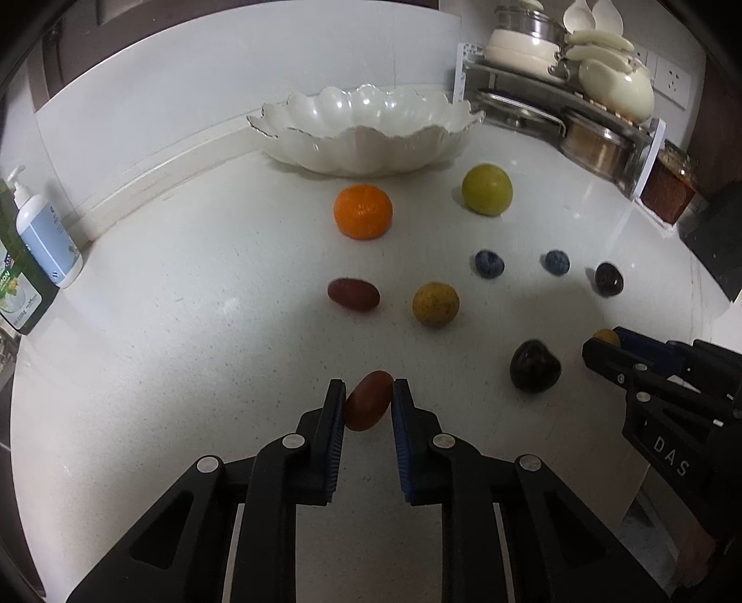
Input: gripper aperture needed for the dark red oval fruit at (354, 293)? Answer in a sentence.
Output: I'd put it at 0.019 m.
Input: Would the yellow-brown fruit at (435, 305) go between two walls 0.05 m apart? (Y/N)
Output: Y
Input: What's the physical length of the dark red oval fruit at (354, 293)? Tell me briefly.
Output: About 0.033 m.
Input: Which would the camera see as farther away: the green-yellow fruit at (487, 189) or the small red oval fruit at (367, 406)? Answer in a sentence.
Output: My answer is the green-yellow fruit.
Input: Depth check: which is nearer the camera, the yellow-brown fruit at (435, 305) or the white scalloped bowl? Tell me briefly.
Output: Should be the yellow-brown fruit.
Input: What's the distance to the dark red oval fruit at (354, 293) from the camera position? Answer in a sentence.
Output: It's roughly 0.168 m from the lens.
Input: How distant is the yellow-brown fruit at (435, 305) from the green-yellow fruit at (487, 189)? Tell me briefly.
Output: About 0.134 m apart.
